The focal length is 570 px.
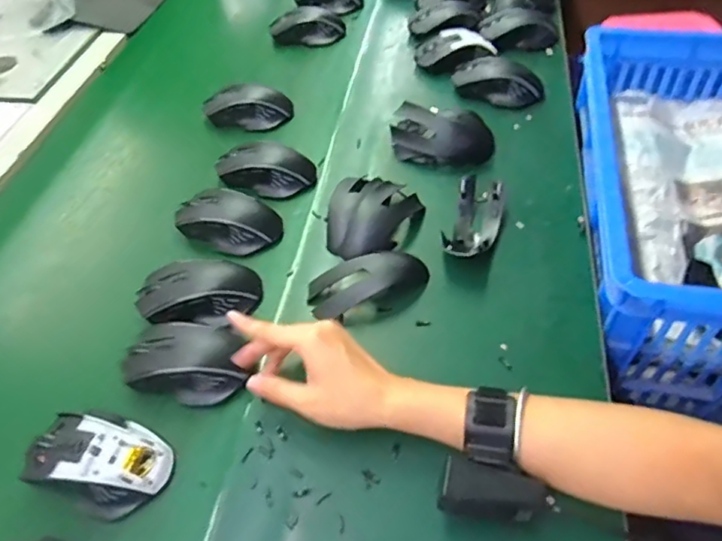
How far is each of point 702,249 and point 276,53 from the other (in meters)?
0.68

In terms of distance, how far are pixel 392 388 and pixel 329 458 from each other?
7.7 centimetres

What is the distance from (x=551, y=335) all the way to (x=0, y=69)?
0.89m

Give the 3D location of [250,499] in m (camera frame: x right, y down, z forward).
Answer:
(-0.086, 0.177, 0.440)

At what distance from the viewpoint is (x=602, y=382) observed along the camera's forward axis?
19.04 inches

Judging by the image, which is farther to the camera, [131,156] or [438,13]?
[438,13]

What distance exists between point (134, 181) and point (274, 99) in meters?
0.21

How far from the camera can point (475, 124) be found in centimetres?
67.9

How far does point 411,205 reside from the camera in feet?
2.05

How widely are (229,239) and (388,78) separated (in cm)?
38.0

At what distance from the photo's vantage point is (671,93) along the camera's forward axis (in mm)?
824

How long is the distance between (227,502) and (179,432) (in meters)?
0.08

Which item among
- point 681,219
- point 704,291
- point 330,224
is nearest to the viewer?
point 704,291

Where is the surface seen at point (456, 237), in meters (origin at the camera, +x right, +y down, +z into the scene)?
(0.100, -0.034, 0.591)

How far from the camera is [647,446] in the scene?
390mm

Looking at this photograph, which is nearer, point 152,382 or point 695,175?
point 152,382

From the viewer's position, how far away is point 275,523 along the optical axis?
425mm

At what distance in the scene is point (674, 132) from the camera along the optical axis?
2.509 feet

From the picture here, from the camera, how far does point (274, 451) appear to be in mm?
458

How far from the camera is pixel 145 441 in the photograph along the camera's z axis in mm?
456

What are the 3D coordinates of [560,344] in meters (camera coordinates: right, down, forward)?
(0.181, 0.067, 0.515)

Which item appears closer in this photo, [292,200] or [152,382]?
[152,382]

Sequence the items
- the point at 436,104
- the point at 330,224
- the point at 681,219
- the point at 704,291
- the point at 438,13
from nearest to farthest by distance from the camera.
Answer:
the point at 704,291 → the point at 330,224 → the point at 681,219 → the point at 436,104 → the point at 438,13
